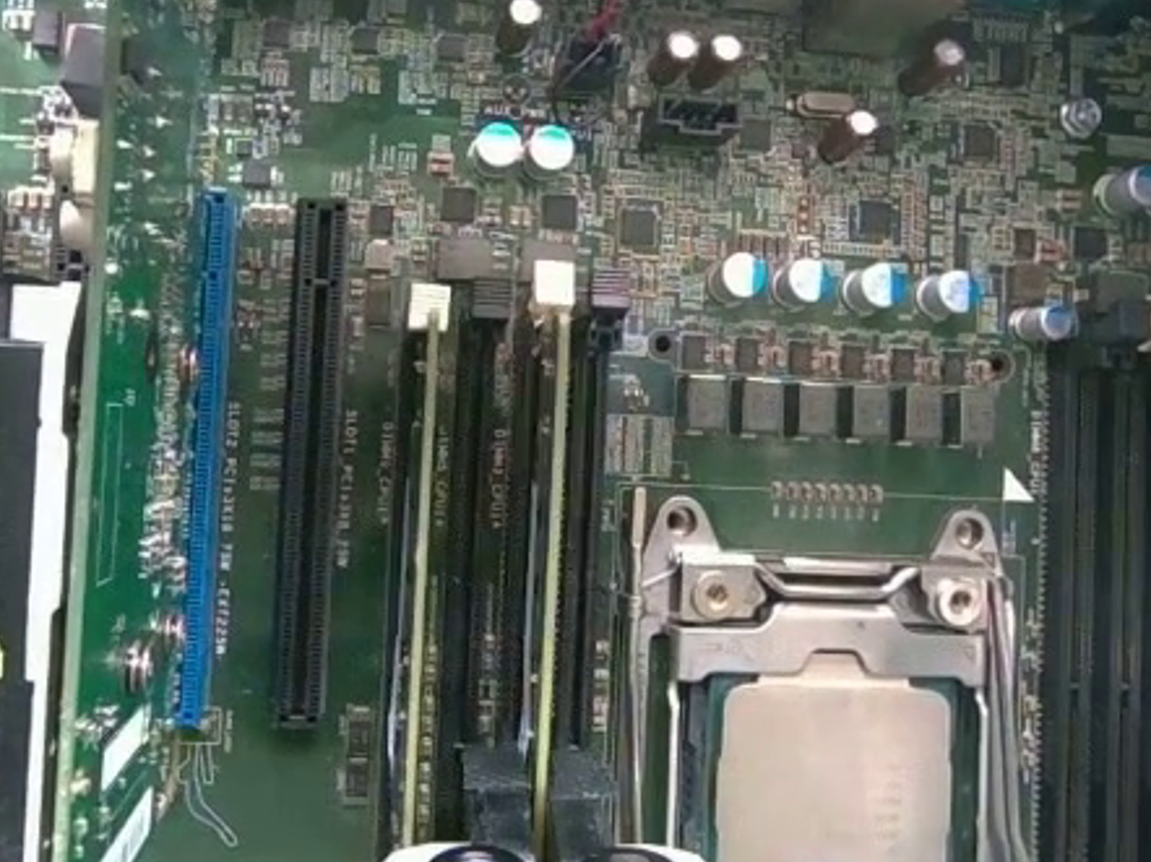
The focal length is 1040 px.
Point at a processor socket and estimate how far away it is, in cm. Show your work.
Location: (837, 751)
Endpoints: (717, 778), (951, 778)
Size in the image = 951 - 717 = 234 px
Real size ~ 4.4 cm
Depth = focal length * real size / size in the image = 1040 * 4.4 / 234 = 19.6 cm
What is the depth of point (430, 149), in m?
0.189
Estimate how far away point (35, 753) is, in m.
0.111
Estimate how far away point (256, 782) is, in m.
0.181
